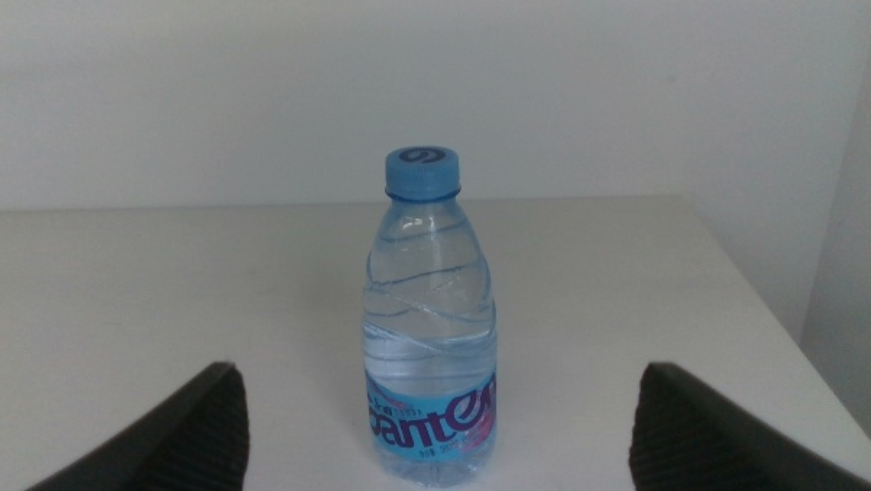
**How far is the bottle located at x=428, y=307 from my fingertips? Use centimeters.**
15.3cm.

